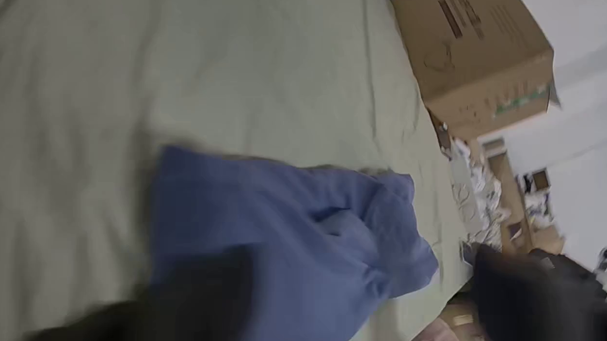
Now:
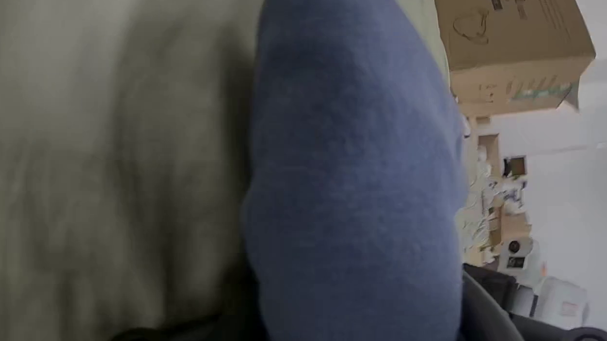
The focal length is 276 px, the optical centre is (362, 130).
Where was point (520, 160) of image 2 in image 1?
[542, 173]
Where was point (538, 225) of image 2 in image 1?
[571, 235]
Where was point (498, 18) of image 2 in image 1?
[460, 44]
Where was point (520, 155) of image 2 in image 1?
[541, 168]
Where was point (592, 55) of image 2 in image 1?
[550, 52]
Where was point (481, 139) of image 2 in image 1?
[490, 161]
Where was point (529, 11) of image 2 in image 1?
[486, 31]
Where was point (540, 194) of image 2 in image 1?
[570, 199]
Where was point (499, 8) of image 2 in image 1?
[459, 36]
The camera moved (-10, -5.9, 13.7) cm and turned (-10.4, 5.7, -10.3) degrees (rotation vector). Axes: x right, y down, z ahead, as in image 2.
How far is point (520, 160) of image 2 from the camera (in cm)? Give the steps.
Match in image 1: (542, 173)
Lens distortion: too large to triangulate
Depth: about 274.5 cm
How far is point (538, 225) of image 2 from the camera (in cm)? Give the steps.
Match in image 1: (571, 235)
Lens distortion: too large to triangulate
Depth: about 256.5 cm
